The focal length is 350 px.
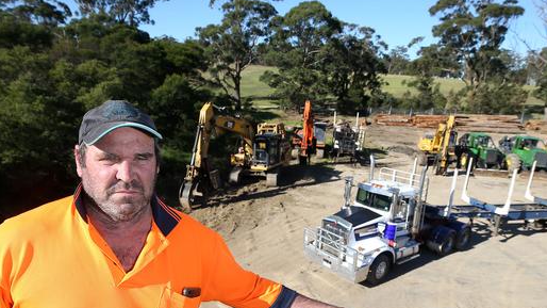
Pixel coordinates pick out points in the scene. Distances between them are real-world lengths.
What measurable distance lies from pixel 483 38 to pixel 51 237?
53.6 m

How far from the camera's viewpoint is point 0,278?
1420 mm

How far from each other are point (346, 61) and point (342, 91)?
3523 millimetres

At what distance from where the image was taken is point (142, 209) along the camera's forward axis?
172 centimetres

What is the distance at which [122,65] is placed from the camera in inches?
880

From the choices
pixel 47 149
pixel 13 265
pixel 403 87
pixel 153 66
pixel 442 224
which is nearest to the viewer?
pixel 13 265

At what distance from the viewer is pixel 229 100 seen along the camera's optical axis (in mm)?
31879

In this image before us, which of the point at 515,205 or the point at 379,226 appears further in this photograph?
the point at 515,205

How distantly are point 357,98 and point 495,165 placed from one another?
75.3 feet

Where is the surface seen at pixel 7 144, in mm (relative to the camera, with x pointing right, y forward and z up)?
(-8724, 11643, 309)

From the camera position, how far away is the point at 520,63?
70794 mm

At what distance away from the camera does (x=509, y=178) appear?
1827 centimetres

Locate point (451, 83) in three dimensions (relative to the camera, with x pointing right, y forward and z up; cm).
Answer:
(3575, 7107, 1406)

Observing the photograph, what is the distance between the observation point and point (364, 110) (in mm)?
42206

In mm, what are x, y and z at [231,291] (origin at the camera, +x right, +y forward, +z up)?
(-254, 2121, -831)

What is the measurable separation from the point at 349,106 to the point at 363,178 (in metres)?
26.2

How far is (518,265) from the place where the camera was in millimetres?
9159

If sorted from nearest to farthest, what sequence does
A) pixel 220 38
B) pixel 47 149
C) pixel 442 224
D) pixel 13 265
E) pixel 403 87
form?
pixel 13 265
pixel 442 224
pixel 47 149
pixel 220 38
pixel 403 87

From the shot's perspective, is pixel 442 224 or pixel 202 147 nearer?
pixel 442 224

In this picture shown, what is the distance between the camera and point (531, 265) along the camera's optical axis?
920cm

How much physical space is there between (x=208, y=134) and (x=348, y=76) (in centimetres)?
3725

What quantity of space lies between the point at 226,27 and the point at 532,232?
103 ft

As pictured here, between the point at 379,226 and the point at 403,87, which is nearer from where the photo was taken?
the point at 379,226
